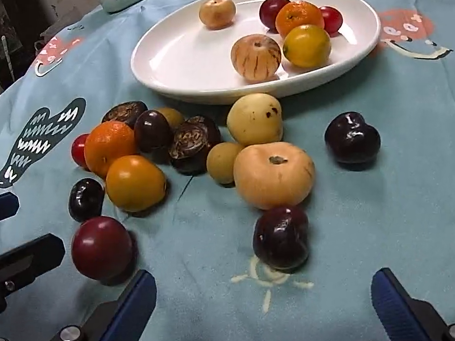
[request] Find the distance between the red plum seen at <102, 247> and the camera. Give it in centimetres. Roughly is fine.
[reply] Approximately 14 centimetres.
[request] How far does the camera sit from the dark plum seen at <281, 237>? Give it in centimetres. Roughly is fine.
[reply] Estimated at 14 centimetres.
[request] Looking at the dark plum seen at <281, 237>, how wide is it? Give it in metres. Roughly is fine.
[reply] I'd estimate 0.03 metres.
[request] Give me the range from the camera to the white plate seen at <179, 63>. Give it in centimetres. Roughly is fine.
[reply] Approximately 28 centimetres.
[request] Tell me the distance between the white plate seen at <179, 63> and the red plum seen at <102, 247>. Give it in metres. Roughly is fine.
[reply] I'd say 0.22 metres.
